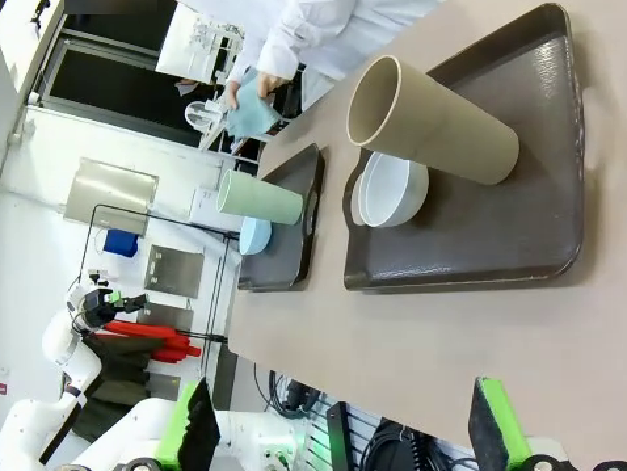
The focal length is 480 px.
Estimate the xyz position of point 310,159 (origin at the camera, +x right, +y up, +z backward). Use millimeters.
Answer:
(-7, 152, -941)

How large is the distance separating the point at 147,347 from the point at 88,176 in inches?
64.15

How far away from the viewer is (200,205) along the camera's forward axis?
13.976 feet

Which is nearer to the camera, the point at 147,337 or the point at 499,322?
the point at 499,322

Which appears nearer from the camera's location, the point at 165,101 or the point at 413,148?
the point at 413,148

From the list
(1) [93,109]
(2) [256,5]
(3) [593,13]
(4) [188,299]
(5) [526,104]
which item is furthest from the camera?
(4) [188,299]

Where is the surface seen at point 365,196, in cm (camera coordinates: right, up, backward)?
(6.7, 5.2, -61.8)

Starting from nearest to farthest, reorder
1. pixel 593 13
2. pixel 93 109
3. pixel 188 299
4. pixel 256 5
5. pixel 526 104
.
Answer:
pixel 593 13 < pixel 526 104 < pixel 256 5 < pixel 93 109 < pixel 188 299

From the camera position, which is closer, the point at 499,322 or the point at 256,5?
the point at 499,322

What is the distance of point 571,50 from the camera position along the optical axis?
0.37 meters

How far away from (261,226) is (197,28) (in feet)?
8.43

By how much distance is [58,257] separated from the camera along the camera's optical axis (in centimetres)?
381.0

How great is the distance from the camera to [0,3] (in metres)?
3.12

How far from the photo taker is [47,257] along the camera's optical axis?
3.77 m

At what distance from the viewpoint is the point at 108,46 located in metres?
3.92

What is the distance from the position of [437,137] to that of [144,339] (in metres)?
4.13

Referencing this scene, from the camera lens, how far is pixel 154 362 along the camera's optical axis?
4.26 metres

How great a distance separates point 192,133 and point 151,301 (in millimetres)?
1602

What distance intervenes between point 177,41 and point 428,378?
310.5 centimetres

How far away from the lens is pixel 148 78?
13.405 ft

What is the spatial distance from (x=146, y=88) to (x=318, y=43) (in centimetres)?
360.0

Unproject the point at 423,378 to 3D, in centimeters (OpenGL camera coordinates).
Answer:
(12.3, -16.1, -50.9)

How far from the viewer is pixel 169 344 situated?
4.18 m
